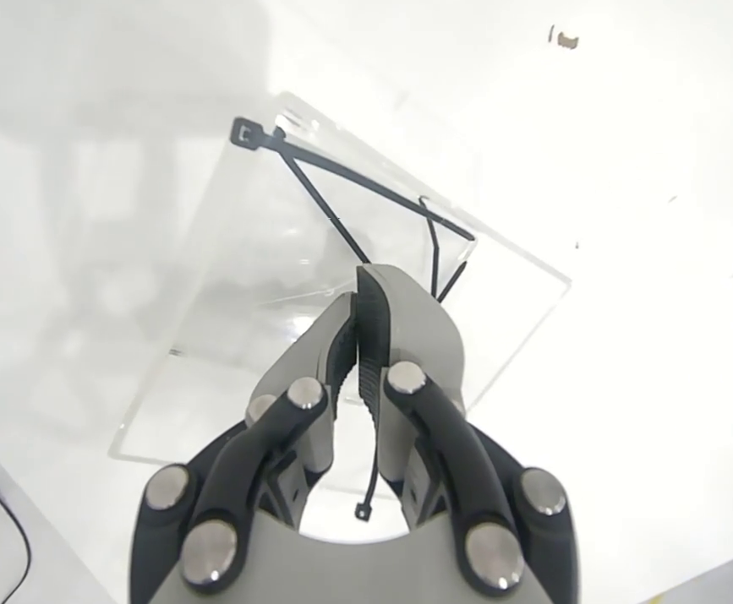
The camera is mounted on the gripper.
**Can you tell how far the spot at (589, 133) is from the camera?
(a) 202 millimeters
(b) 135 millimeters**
(b)

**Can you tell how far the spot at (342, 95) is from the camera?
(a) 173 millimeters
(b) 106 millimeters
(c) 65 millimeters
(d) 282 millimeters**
(b)

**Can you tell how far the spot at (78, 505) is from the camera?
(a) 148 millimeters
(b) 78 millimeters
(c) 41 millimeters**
(a)

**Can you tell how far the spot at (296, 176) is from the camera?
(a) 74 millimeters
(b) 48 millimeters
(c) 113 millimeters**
(c)

